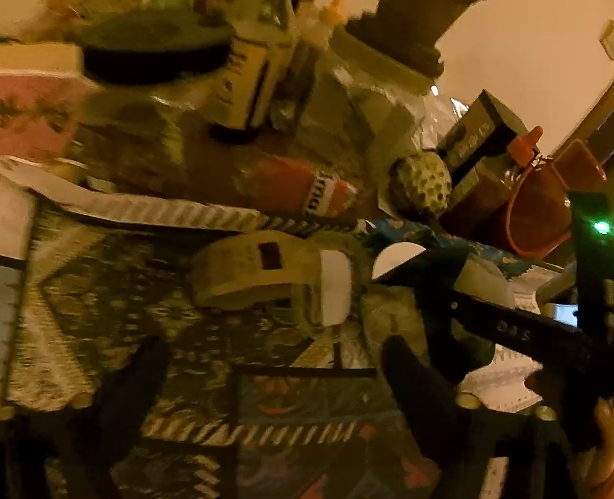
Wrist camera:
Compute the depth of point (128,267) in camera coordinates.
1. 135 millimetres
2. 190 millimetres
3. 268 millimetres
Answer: 2
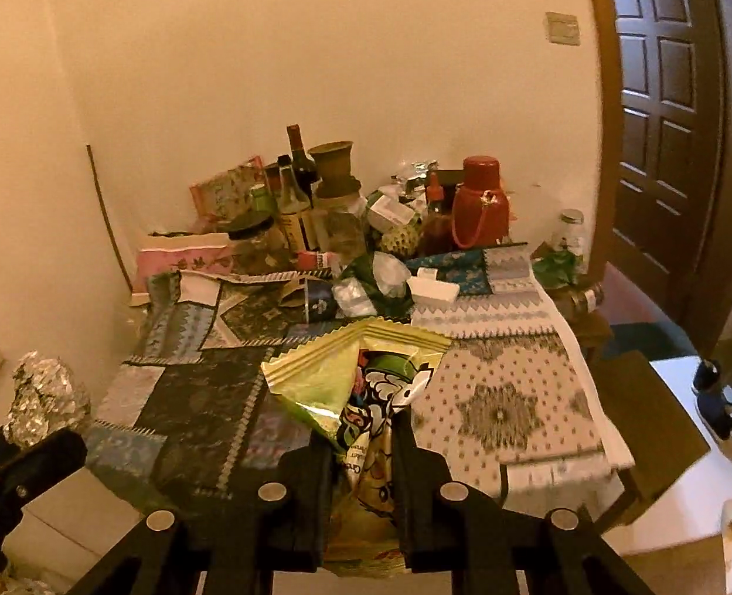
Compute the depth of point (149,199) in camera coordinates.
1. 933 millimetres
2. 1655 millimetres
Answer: 1
